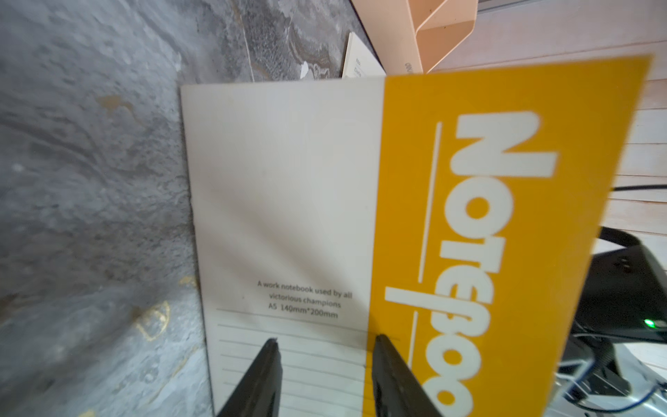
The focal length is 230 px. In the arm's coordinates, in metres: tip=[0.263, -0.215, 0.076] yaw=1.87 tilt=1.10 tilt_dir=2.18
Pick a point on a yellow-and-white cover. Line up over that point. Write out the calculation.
Yellow-and-white cover: at (399, 204)
Where the gripper would land: (327, 345)
Gap right in the picture: about 0.004 m
Gap up in the picture: about 0.055 m
Picture right, in the arm's axes = (cos(yaw), sin(yaw)) = (cos(1.87), sin(1.87)) = (-0.295, 0.956)
Picture up, in the arm's axes = (-sin(yaw), cos(yaw)) = (-0.956, -0.295)
Move = gap right * picture right + gap up * picture up = 0.004 * (-0.295, 0.956) + 0.055 * (-0.956, -0.295) = (-0.054, -0.012) m
Target = tip + move = (0.263, -0.215) + (-0.054, -0.012) = (0.209, -0.227) m
Length of the move = sqrt((-0.054)^2 + (-0.012)^2) = 0.055 m
Lined up to begin with (within 0.02 m)? 0.055 >= 0.02, so no
